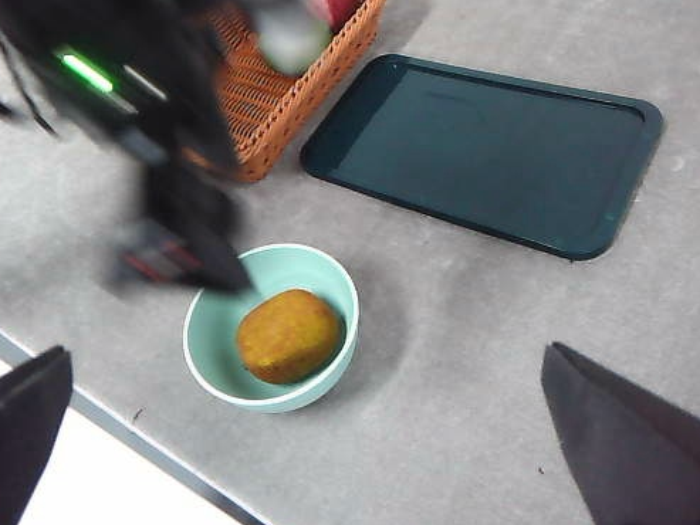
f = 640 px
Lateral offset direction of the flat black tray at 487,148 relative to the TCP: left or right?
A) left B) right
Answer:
B
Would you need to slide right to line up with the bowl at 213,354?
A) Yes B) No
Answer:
B
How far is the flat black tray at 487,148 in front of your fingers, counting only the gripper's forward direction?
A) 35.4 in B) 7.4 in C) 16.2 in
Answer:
C
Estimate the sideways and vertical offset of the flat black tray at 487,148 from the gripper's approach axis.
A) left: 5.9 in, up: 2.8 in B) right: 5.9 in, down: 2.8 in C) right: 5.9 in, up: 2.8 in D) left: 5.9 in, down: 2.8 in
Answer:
B
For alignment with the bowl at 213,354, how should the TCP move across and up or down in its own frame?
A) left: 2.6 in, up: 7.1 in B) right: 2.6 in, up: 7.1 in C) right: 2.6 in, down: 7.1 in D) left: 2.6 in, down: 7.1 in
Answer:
D
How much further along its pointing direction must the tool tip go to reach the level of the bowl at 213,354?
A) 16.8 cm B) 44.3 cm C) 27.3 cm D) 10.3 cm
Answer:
C
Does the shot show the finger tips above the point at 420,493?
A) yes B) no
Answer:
A
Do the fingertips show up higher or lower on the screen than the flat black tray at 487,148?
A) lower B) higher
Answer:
A
